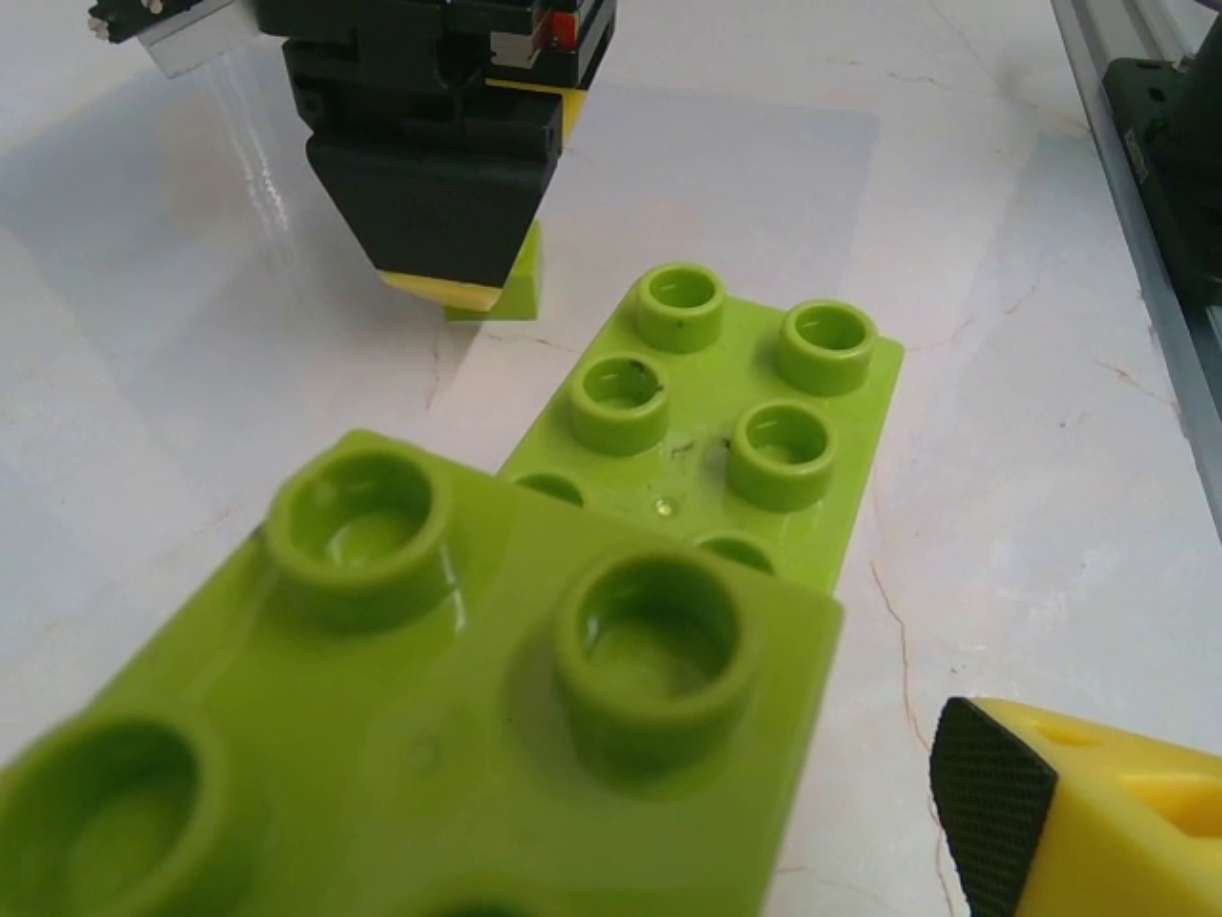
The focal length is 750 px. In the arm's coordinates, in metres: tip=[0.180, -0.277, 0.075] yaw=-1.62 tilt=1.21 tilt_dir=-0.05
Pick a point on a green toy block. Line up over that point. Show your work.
Green toy block: at (715, 421)
Going straight down, the gripper lands at: (624, 736)
Error right in the picture ≈ 0.010 m
Error up in the picture ≈ 0.016 m
Picture right, in the arm's axes = (cos(yaw), sin(yaw)) = (cos(-1.62), sin(-1.62)) = (-0.049, -0.999)
Picture up, in the arm's axes = (-sin(yaw), cos(yaw)) = (0.999, -0.049)
Move = error right × picture right + error up × picture up = 0.010 × (-0.049, -0.999) + 0.016 × (0.999, -0.049) = (0.015, -0.011) m
New position = tip + move = (0.180, -0.277) + (0.015, -0.011) = (0.195, -0.288) m
Distance to move = √(0.015² + (-0.011)²) = 0.019 m
Lined up to begin with (within 0.02 m)? 0.019 < 0.02, so yes
